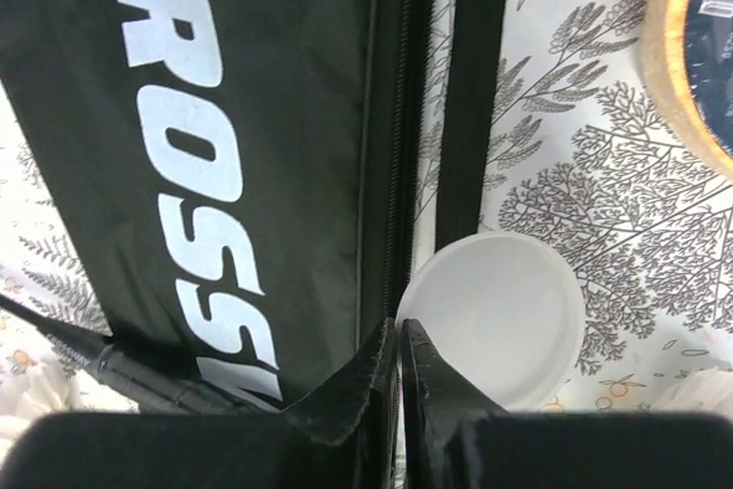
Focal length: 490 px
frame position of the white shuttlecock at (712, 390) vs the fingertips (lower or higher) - Lower.
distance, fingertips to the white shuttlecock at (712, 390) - 0.14 m.
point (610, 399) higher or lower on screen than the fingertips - Lower.
